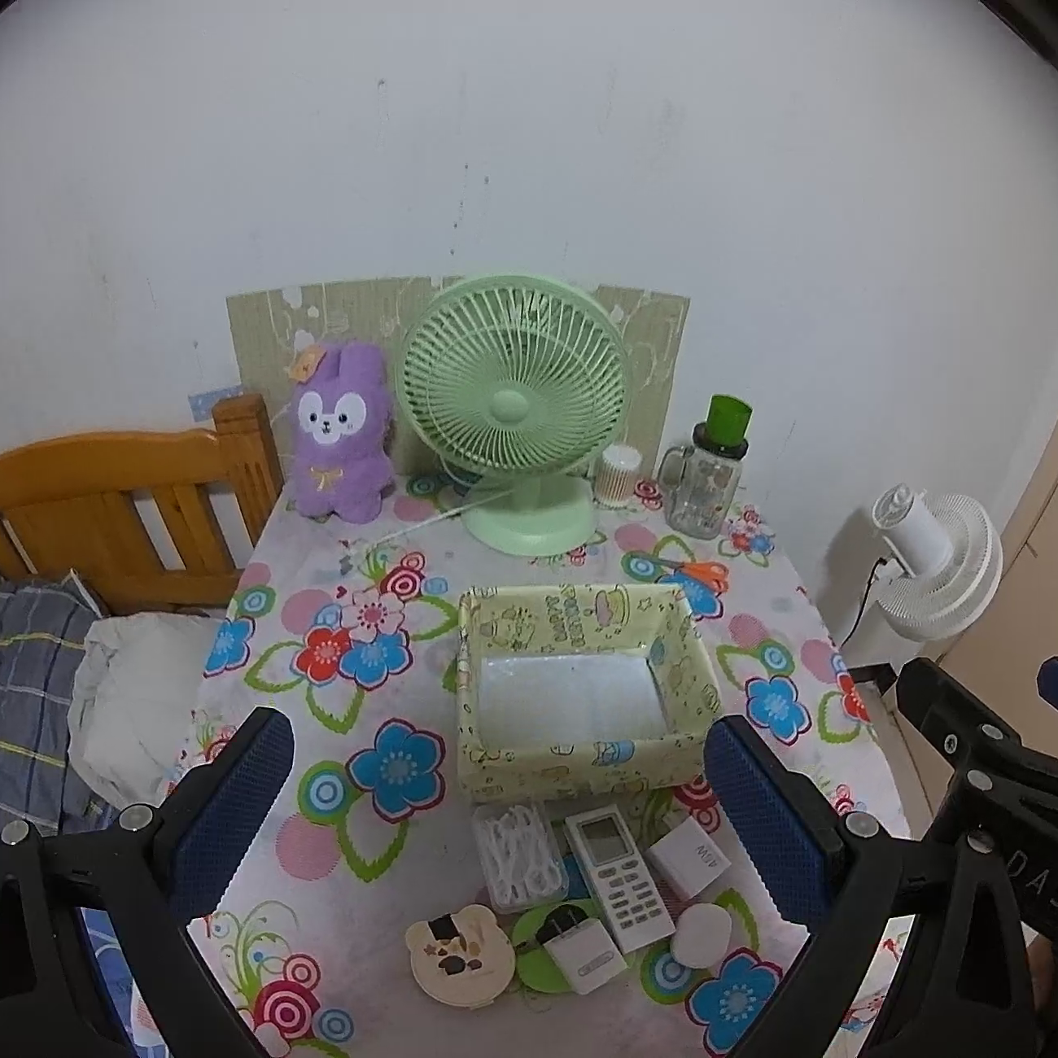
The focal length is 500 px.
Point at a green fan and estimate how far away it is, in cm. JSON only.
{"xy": [511, 373], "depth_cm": 39.5}
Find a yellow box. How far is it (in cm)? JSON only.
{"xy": [570, 618], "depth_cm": 44.0}
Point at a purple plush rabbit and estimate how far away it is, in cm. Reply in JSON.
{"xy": [343, 405], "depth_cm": 55.9}
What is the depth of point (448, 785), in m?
0.389
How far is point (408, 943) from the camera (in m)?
0.283
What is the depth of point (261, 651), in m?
0.476
